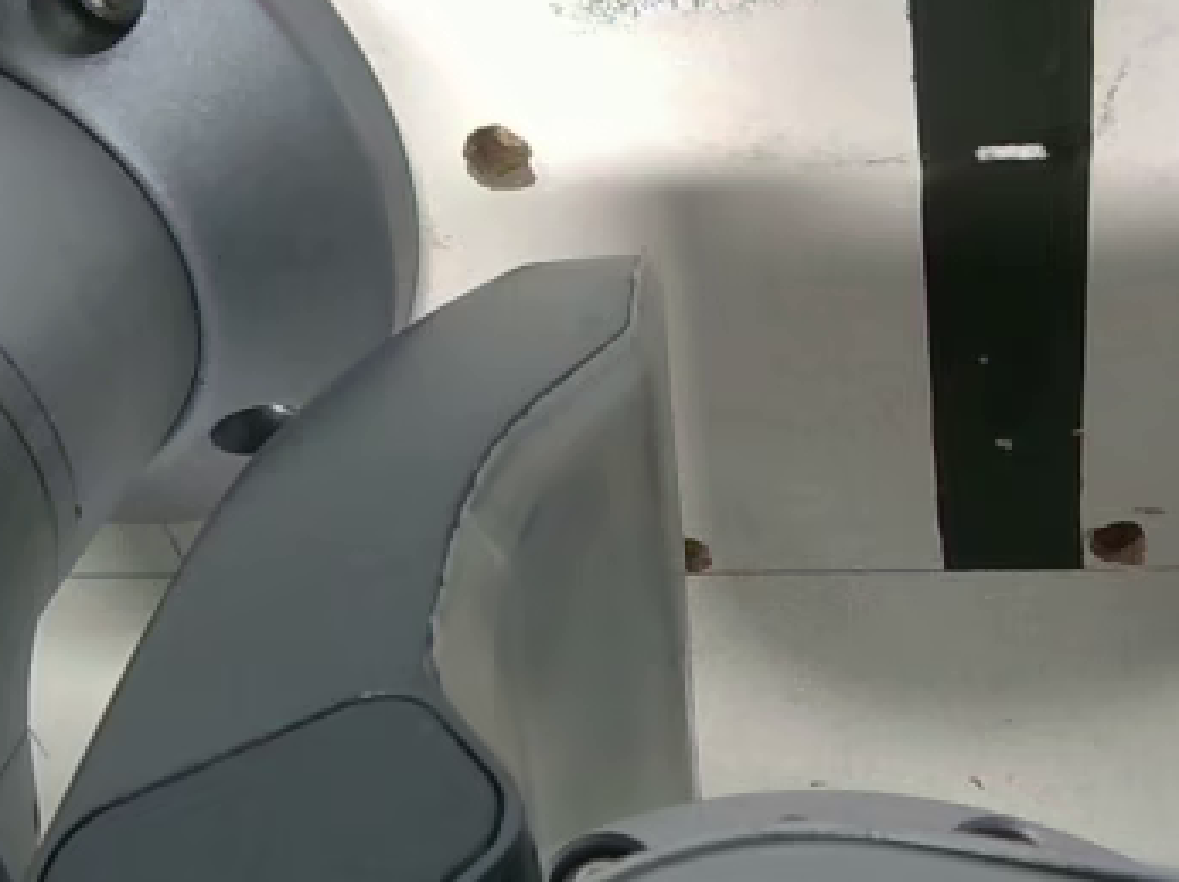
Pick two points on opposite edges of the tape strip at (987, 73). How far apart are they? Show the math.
Actual size ≈ 2.0 cm
Endpoints: (914, 73), (1092, 73)
Size in pixels = 1092 − 914 = 178 px
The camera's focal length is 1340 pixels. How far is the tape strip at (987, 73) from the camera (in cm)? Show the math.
Depth = focal length × actual size / size in pixels = 1340 × 2.0 / 178 = 15.1 cm
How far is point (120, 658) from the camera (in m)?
0.24
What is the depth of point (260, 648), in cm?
7.9
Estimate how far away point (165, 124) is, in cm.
15.1
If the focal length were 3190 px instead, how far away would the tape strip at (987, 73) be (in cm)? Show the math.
Depth = focal length × actual size / size in pixels = 3190 × 2.0 / 178 = 35.8 cm
